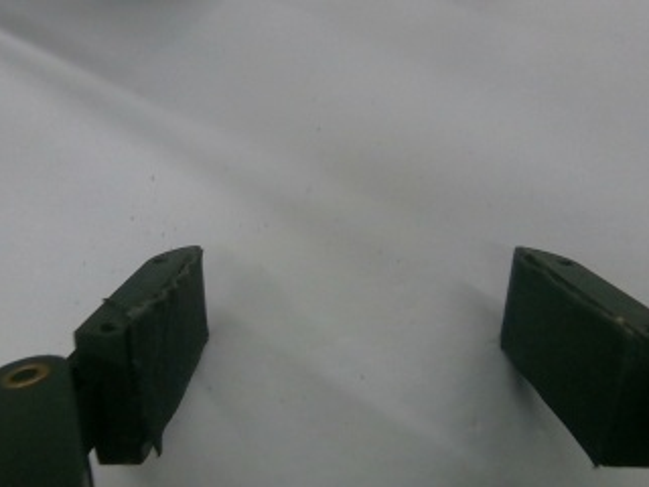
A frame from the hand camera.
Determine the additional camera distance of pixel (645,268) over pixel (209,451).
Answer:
24mm
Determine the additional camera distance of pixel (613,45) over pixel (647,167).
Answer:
27mm
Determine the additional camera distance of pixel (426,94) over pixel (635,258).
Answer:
27mm
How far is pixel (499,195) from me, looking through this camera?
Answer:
127mm
